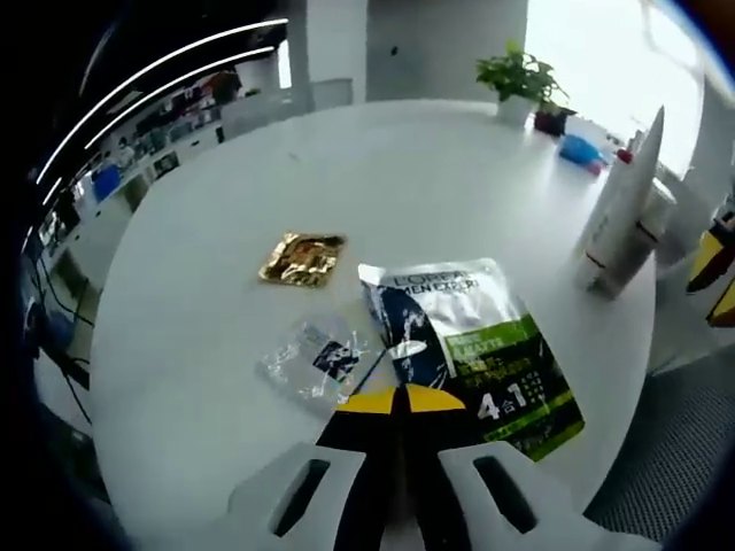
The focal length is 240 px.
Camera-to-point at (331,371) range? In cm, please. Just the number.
13.6
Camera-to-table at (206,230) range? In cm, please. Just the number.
24.1
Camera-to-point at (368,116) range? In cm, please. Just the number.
62.0
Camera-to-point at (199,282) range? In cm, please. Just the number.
18.2
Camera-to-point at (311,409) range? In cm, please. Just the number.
12.0
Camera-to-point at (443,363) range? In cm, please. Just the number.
13.8
